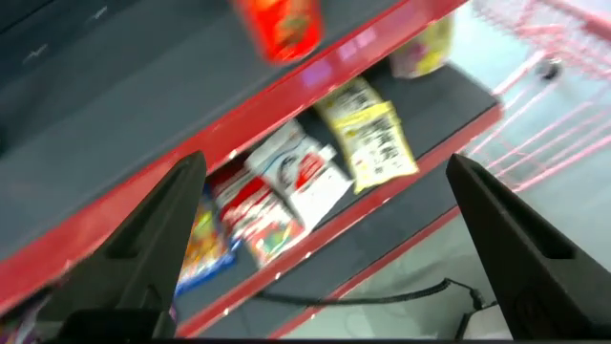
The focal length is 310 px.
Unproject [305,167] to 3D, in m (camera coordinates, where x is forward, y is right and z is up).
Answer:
(0.689, 0.000, 0.024)

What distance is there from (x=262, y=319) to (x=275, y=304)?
6.2 centimetres

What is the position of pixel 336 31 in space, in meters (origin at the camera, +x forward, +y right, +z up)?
(0.308, 0.030, 0.145)

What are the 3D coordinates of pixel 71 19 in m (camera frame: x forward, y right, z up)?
(0.438, -0.330, 0.224)

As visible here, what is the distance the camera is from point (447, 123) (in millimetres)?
699

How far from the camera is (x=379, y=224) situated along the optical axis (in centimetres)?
104.7

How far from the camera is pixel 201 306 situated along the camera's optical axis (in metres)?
0.658

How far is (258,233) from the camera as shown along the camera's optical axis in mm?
672

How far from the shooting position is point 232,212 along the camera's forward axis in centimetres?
68.9

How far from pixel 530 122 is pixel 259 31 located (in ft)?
4.118

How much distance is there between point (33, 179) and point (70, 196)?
0.072 m

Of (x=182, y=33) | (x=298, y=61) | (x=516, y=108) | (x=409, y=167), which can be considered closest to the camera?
(x=298, y=61)

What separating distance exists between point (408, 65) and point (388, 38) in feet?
1.539

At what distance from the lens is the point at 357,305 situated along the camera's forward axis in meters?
1.056

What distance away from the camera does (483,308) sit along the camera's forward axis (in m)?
0.830

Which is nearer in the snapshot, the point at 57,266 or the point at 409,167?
the point at 57,266

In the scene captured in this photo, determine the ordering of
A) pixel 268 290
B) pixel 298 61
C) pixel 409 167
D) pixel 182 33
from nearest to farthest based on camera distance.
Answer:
pixel 298 61
pixel 182 33
pixel 409 167
pixel 268 290

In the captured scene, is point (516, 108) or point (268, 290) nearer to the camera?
point (268, 290)

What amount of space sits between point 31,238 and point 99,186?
8.0 cm

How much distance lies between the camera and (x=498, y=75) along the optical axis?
1.291 metres

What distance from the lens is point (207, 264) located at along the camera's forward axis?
66.3cm

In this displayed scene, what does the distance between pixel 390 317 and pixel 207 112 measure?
0.963 metres

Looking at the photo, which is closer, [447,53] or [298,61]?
[298,61]
